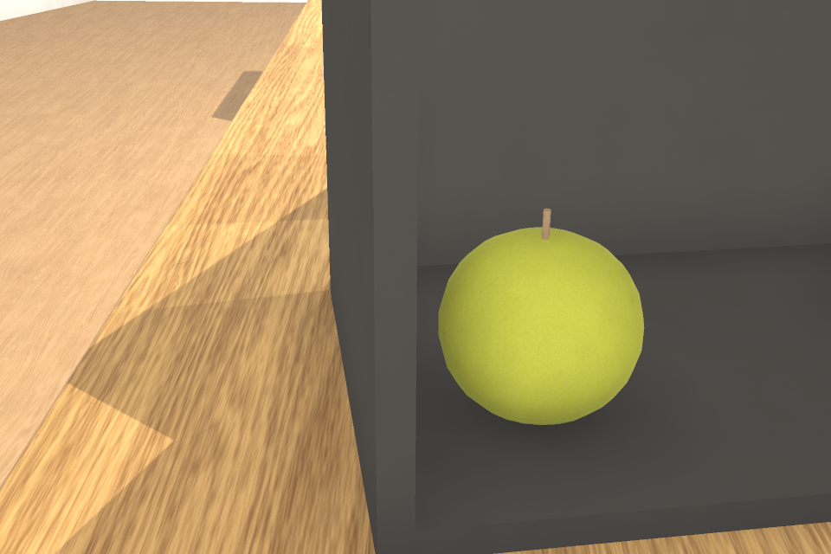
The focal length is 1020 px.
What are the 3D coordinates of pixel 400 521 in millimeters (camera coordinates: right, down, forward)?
(-4, 72, 301)

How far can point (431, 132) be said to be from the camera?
0.454 metres

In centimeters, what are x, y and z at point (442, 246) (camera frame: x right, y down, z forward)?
(1.3, -1.4, 47.8)

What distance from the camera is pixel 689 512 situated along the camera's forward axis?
317 mm

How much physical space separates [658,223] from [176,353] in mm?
232

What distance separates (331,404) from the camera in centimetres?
38.9

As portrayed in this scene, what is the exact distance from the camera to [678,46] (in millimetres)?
454

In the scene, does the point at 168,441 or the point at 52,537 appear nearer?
the point at 52,537

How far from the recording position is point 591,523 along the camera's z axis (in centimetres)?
31.3

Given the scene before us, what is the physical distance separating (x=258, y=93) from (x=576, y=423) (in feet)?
1.731

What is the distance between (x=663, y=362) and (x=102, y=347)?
0.230 metres

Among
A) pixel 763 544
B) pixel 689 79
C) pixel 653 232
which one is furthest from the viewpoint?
pixel 653 232

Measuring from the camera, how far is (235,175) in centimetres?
63.1

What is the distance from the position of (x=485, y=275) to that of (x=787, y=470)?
0.384 feet

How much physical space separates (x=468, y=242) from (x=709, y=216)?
118 millimetres

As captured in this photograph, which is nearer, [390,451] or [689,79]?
[390,451]

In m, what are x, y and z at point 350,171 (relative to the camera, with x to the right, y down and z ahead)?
(-0.021, -0.033, 0.326)

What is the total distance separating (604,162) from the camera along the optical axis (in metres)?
0.472

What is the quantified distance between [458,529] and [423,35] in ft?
0.723

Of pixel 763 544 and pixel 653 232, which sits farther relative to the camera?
pixel 653 232

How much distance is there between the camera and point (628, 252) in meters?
0.493

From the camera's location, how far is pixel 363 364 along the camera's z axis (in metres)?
0.317

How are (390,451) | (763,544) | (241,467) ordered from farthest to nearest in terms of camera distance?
(241,467) > (763,544) > (390,451)
